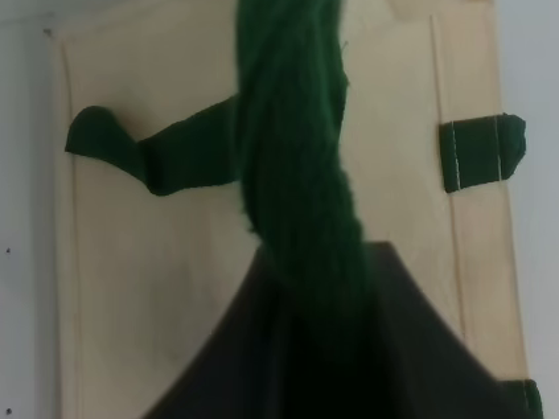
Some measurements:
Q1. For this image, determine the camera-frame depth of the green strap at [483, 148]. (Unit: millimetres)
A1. 464 mm

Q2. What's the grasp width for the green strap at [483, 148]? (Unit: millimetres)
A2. 37 mm

